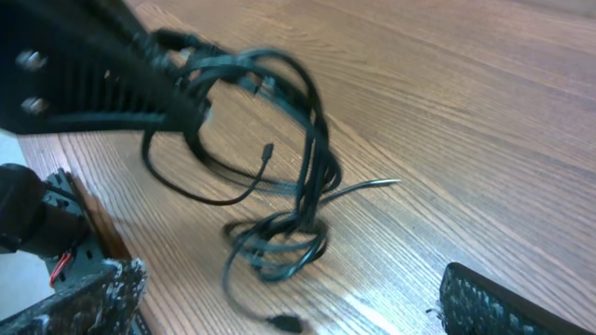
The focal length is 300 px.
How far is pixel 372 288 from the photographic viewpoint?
0.327m

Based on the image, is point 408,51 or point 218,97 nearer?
point 408,51

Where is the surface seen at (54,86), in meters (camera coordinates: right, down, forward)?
(-0.094, -0.031, 0.117)

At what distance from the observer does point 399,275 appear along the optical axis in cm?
32.8

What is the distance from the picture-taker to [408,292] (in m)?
0.318

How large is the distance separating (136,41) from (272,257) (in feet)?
0.979

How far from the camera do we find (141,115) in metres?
0.131

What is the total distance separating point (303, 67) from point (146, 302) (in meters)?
0.429

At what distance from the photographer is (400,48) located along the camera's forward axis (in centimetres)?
50.6

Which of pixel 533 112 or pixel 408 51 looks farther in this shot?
pixel 408 51

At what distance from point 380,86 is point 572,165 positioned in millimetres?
259

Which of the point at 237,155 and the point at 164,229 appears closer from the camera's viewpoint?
the point at 164,229

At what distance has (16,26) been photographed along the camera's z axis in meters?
0.098

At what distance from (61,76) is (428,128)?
406 mm

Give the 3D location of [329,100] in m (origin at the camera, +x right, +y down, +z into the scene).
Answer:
(0.054, -0.105, 0.482)

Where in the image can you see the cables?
[303, 177]

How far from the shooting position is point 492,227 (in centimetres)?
33.2

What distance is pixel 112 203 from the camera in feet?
1.542
